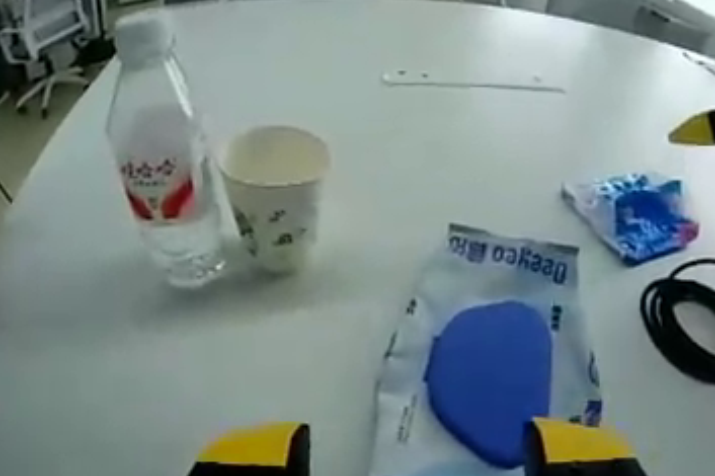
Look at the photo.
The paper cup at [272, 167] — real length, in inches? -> 3.6
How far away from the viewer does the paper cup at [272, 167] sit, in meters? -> 0.273
